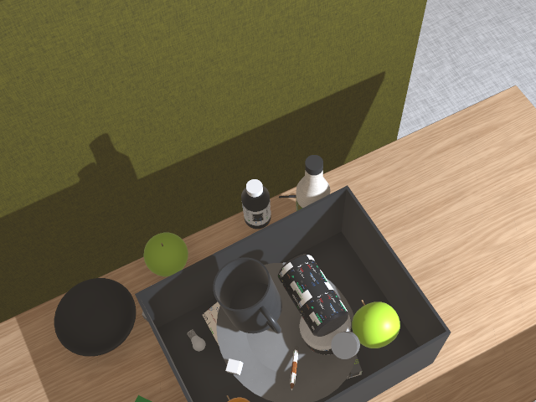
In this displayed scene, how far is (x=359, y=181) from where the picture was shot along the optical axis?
56.50 inches

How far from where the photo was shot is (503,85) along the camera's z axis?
2.478m

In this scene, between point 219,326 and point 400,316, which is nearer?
point 219,326

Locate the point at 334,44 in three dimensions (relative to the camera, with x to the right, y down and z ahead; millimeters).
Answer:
(158, -371, 1714)

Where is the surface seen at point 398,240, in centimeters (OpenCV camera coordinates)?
(24.7, 7.6, 137.0)

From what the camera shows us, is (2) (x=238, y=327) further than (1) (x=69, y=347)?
No

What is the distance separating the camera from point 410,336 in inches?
50.32

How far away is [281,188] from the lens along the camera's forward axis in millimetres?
2183

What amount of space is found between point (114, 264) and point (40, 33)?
937 millimetres

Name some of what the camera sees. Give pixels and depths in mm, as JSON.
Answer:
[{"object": "bowl", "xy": [95, 316], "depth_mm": 1316}, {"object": "mug", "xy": [244, 292], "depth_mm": 1199}]

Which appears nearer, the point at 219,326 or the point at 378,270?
the point at 219,326

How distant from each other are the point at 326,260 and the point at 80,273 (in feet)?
3.061

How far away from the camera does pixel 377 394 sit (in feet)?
4.026

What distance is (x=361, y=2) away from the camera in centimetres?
163.2

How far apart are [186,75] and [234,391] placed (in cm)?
68.3

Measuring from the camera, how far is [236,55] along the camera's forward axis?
1577 mm

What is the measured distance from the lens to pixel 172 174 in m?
1.841

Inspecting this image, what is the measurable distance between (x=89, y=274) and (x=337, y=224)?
97.1 centimetres
